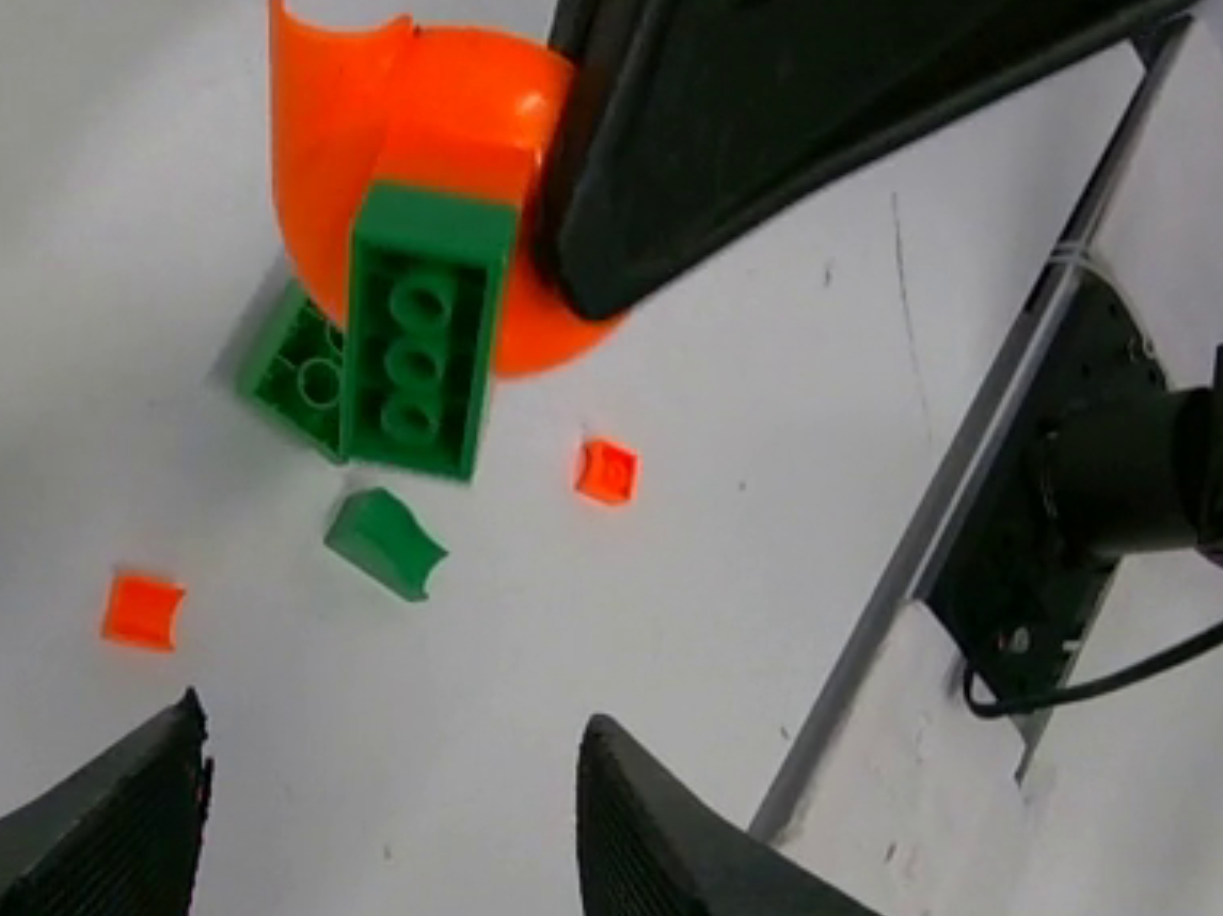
So if the green brick at (427, 248) were to go to where the round orange lego at (449, 110) is, what's that move in the camera's left/right, up/down and forward/back?
0.2 cm right, 1.6 cm up and 0.7 cm forward.

Check this for me: is the green brick at (427, 248) wider than 4 cm?
1: Yes
2: No
2

